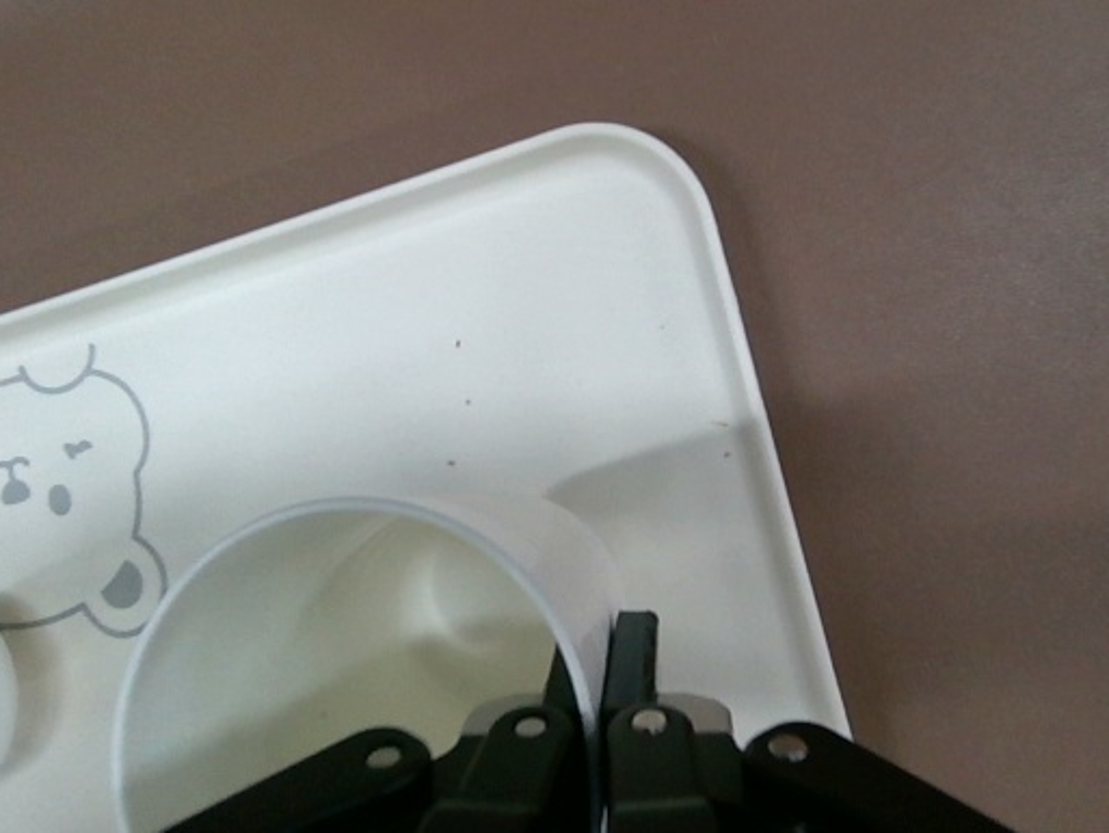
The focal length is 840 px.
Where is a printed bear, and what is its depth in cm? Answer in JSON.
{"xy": [57, 451], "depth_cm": 26.1}
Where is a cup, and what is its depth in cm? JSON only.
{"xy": [340, 617], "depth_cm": 18.5}
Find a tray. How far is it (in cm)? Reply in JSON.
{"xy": [509, 321], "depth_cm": 23.2}
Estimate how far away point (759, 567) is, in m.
0.22
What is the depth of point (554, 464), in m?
0.23
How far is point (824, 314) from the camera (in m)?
0.22
